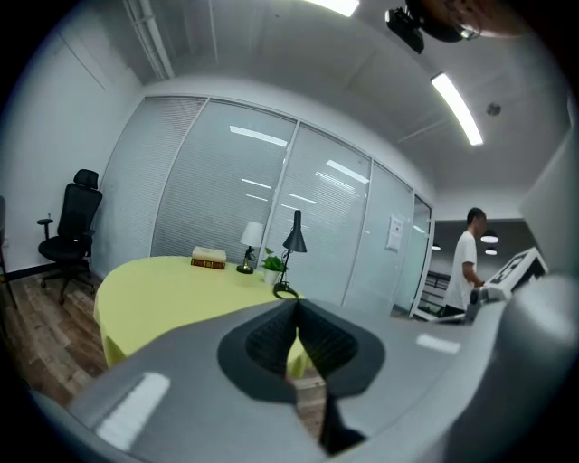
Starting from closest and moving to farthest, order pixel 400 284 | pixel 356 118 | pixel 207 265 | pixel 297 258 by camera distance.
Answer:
pixel 207 265 → pixel 297 258 → pixel 356 118 → pixel 400 284

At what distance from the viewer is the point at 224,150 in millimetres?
1172

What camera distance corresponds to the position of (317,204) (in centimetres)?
142.1

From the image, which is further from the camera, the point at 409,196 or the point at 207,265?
the point at 409,196

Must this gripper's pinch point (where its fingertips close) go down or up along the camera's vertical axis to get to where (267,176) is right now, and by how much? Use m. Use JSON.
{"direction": "up", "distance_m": 0.592}

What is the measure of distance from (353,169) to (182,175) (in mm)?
1919

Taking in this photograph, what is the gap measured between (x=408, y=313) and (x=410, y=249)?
1.379 meters

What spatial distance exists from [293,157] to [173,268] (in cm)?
141.9

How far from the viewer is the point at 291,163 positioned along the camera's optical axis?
1349 mm

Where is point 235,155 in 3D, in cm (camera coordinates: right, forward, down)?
(-56.4, 120.2, -74.8)

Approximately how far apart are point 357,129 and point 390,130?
0.868m

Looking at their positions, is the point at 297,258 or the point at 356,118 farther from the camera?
the point at 356,118

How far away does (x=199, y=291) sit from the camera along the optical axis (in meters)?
0.508

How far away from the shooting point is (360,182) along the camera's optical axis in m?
1.578

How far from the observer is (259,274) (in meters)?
1.009

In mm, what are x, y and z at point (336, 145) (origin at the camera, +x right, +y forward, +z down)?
(544, 1493, -1070)

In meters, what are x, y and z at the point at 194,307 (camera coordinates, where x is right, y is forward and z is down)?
(-0.358, 0.396, 0.278)

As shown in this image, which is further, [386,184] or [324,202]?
[386,184]

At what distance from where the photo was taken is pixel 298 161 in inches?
53.95

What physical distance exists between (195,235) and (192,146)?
0.926 metres

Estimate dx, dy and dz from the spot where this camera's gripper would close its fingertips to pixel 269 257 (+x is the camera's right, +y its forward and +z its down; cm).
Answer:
(-17.3, 84.6, 13.6)

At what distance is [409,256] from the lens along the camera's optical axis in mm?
1897

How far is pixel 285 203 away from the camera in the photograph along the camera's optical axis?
133.2cm

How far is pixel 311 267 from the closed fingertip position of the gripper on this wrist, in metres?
1.347

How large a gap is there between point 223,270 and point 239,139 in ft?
4.171

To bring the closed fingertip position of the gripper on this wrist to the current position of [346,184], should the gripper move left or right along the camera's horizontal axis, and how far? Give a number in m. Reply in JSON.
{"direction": "right", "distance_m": 0.644}

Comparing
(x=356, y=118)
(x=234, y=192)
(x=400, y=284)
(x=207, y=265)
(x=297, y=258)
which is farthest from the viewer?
(x=400, y=284)
